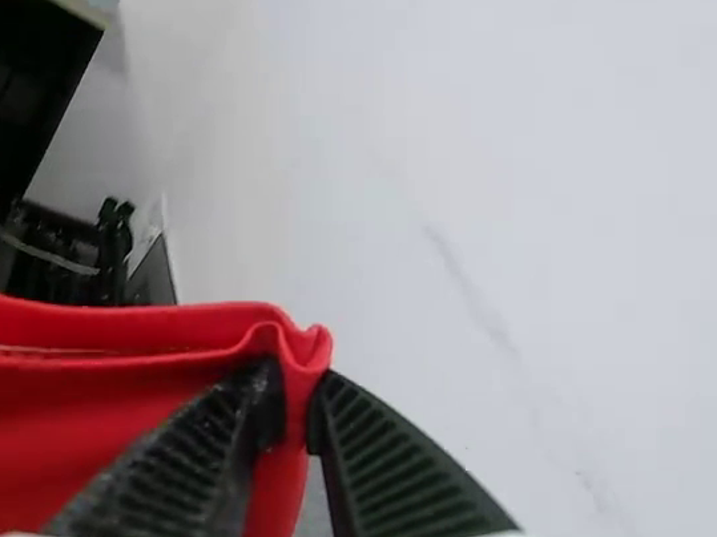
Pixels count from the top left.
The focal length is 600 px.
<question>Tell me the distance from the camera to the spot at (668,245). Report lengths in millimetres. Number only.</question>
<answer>417</answer>
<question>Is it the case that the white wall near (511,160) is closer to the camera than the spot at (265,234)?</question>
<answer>yes</answer>
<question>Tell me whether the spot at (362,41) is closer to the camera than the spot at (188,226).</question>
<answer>yes</answer>
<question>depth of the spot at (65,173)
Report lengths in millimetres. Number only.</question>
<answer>1557</answer>
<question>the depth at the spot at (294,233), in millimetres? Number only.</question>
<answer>836</answer>
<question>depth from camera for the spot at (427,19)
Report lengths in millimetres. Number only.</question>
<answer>691</answer>
